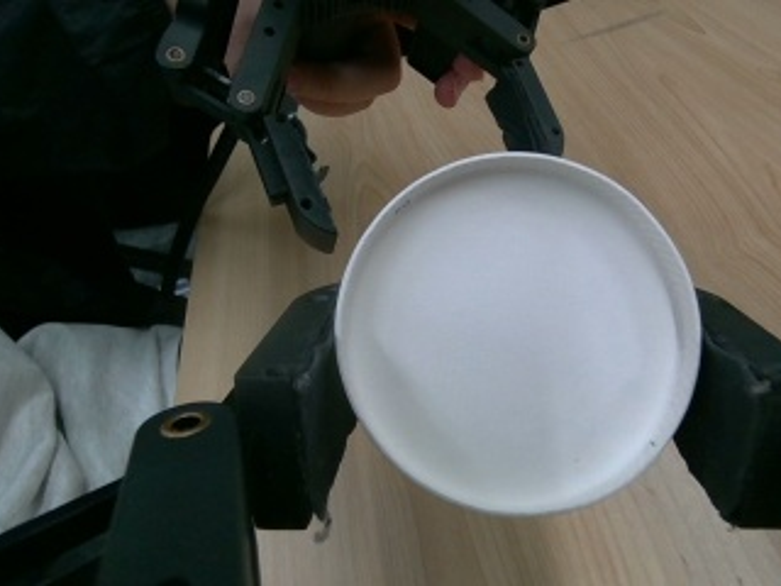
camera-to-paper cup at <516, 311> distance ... 8.2cm
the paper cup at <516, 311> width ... 5.4cm
